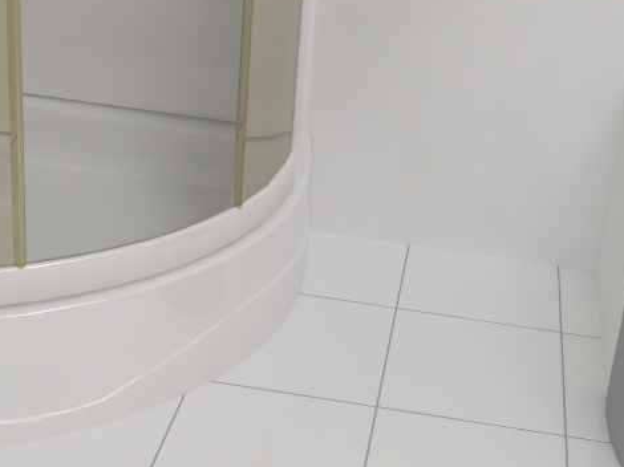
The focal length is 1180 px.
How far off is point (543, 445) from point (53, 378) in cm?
83

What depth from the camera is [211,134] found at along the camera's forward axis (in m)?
2.52

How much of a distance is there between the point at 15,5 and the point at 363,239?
1172mm

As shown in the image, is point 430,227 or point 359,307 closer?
point 359,307

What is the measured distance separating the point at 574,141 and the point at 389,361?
633 mm

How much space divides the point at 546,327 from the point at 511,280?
18 cm

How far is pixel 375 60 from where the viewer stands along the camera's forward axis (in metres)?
2.44

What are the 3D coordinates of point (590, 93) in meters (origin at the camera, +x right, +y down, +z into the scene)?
(0.57, -0.29, 2.39)

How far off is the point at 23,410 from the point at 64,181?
28.5 inches

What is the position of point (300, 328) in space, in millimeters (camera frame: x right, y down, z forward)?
(-21, 182, 2304)

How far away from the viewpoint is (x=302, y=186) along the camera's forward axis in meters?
2.31

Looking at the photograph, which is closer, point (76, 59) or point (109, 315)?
point (109, 315)

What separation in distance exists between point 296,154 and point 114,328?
1.79 ft

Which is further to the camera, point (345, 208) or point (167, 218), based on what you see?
point (345, 208)

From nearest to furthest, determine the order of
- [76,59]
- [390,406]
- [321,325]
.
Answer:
[390,406]
[321,325]
[76,59]

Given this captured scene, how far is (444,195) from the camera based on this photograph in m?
2.56

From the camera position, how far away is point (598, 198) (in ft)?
8.20

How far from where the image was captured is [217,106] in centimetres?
254

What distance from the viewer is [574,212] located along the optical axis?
252cm

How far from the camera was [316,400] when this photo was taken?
6.91ft

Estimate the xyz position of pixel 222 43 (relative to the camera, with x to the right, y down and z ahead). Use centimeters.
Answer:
(-19, -40, 247)

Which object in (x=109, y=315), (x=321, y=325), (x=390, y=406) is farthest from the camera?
(x=321, y=325)

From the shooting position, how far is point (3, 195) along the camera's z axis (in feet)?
5.83
